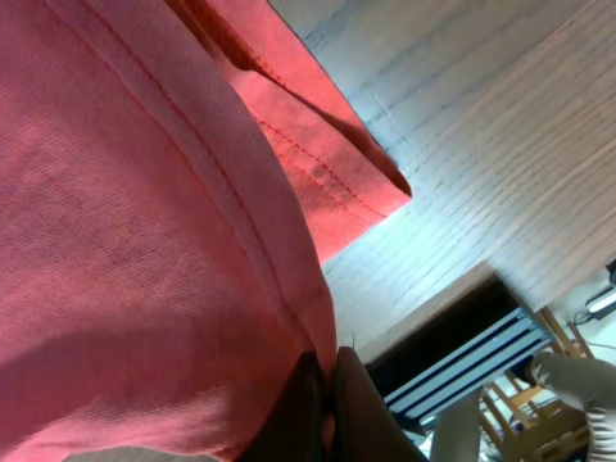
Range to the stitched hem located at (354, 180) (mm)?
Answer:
approximately 142 millimetres
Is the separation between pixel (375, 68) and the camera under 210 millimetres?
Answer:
yes
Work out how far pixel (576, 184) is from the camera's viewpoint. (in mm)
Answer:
approximately 191 millimetres
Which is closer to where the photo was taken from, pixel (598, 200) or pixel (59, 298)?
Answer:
pixel (59, 298)
